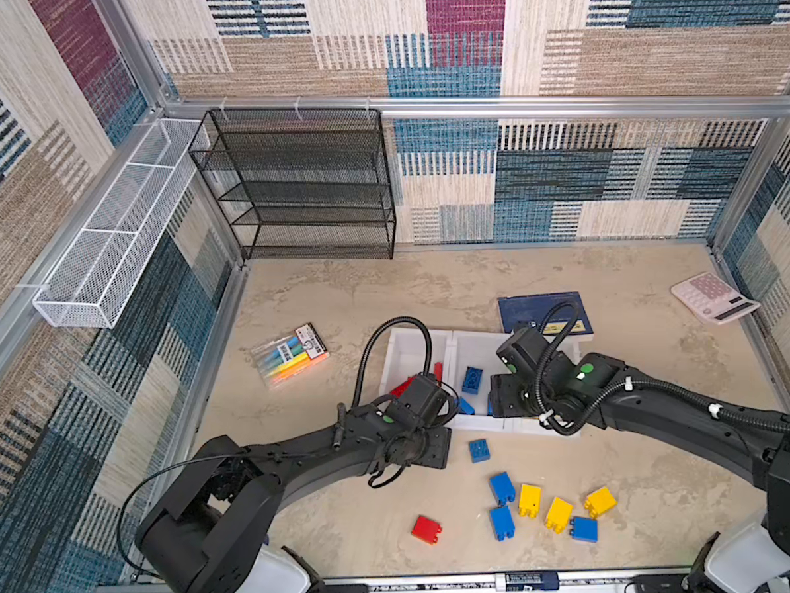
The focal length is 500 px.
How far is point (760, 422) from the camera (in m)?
0.480
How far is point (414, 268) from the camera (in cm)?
118.7
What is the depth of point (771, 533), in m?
0.485
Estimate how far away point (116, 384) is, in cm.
82.9
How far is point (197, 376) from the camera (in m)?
1.069
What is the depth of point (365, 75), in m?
0.925
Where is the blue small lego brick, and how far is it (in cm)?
(479, 449), 89.0 cm
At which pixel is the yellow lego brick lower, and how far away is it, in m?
(559, 513), 0.816 m
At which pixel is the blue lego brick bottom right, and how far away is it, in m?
(587, 529), 0.817 m
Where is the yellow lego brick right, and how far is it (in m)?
(601, 502), 0.827 m
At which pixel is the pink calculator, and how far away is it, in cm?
(720, 302), 108.8 cm
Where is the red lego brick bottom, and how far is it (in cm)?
(423, 527), 81.9 cm
